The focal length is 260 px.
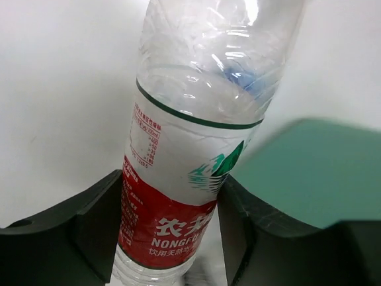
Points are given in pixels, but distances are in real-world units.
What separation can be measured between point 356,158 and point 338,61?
180mm

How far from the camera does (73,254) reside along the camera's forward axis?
7.5 centimetres

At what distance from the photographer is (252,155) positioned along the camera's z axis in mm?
377

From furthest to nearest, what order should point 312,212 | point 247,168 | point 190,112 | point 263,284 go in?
1. point 247,168
2. point 312,212
3. point 190,112
4. point 263,284

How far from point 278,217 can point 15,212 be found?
1.196ft

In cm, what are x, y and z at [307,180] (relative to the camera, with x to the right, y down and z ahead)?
(11.7, 3.7, 26.3)

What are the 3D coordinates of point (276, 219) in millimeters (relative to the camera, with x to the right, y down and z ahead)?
(26, 23, 79)

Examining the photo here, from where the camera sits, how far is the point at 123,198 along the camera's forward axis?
0.13 m

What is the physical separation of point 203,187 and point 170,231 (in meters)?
0.03

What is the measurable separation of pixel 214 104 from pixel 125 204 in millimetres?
69

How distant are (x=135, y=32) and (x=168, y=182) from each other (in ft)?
0.83

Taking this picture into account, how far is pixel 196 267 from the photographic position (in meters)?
0.41

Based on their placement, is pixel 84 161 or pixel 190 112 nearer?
pixel 190 112

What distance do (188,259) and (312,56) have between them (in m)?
0.33

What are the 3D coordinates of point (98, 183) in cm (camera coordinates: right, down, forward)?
(-4.2, 1.9, 11.7)

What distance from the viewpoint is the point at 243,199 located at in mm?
99

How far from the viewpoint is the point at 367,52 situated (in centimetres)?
38.2

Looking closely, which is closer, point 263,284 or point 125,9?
point 263,284

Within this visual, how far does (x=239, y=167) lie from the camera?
1.206 feet

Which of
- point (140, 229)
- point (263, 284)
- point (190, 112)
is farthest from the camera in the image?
point (140, 229)

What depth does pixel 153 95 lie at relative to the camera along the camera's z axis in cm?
10.0

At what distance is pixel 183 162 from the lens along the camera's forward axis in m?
0.10

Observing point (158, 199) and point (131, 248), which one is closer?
point (158, 199)
